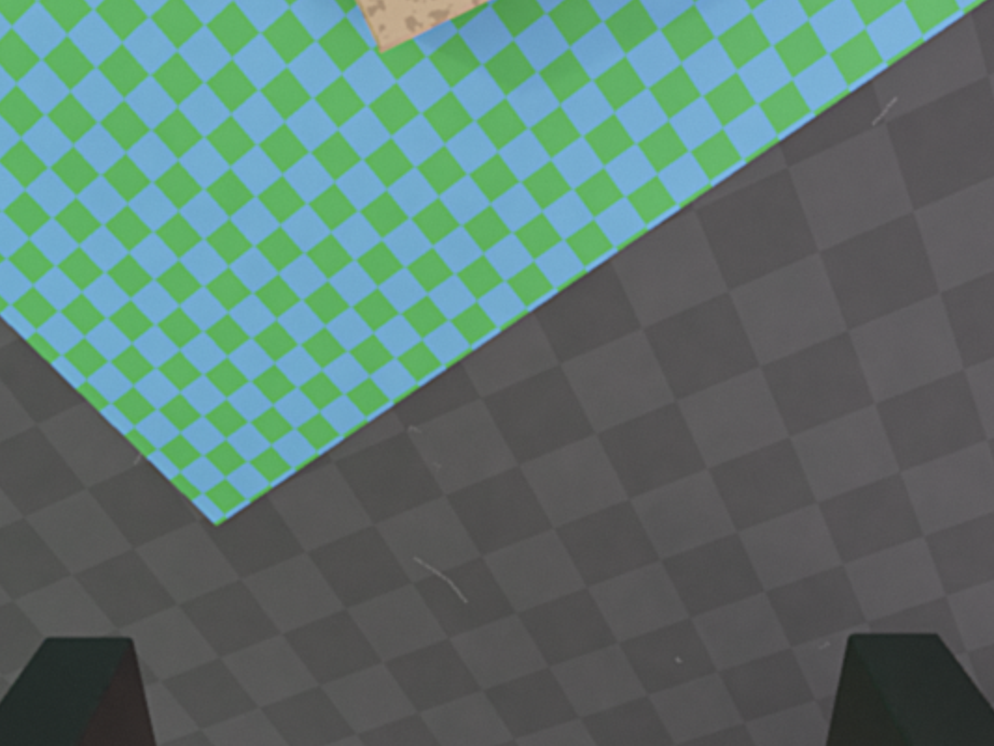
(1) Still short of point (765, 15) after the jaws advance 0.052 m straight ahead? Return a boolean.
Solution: true
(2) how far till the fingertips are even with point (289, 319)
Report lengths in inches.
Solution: 4.6 in
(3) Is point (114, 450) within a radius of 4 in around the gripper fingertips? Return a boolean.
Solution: false
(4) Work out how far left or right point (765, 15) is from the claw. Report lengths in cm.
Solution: right: 5.5 cm
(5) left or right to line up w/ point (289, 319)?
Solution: left
